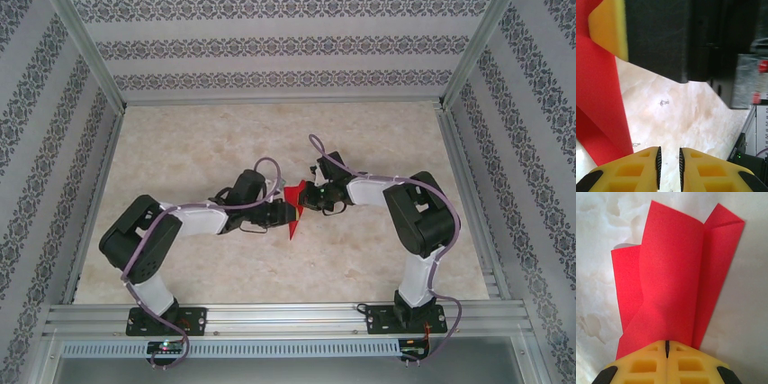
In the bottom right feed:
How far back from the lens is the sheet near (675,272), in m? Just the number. 0.078
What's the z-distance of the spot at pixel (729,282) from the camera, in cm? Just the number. 6.7
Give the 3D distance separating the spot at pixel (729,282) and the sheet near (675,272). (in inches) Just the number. 1.0
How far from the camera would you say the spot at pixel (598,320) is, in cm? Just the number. 14.1
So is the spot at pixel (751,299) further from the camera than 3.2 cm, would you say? Yes.
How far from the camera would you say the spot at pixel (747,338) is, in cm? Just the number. 6.7
